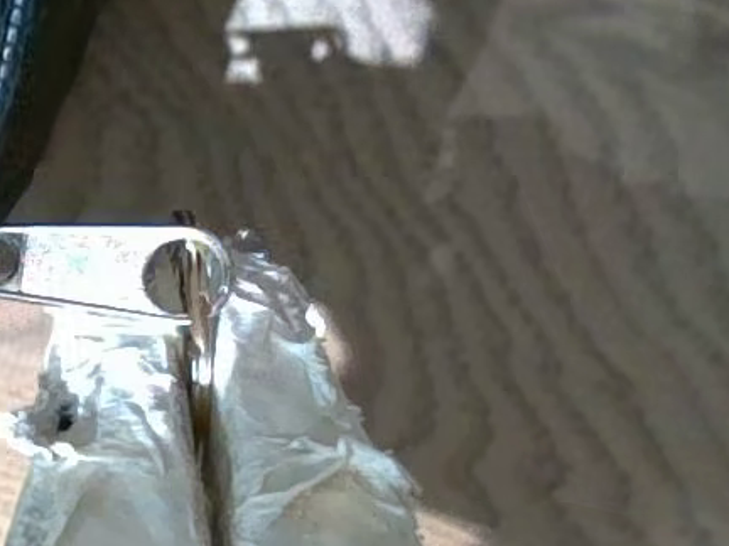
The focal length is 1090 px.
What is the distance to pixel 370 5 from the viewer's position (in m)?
0.275

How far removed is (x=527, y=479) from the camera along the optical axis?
1.090ft

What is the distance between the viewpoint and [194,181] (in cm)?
28.5

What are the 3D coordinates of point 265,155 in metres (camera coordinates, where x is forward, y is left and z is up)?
(0.285, 0.026, 0.030)

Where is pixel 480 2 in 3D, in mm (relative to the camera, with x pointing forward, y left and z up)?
(278, -25, 64)

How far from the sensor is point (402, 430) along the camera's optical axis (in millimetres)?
321

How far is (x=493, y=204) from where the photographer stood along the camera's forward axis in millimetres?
298

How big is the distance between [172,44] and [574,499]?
0.175 metres

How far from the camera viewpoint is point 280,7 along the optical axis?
272mm

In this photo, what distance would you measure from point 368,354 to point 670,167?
8.8 cm

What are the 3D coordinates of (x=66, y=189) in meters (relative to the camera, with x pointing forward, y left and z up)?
(0.281, 0.078, 0.022)

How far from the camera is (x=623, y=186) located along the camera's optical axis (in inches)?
11.82

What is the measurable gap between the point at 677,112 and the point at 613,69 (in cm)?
2.0

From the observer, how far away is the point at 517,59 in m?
0.285

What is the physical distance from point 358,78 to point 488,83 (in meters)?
0.032

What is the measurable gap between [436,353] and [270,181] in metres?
0.068

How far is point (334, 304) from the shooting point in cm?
30.3
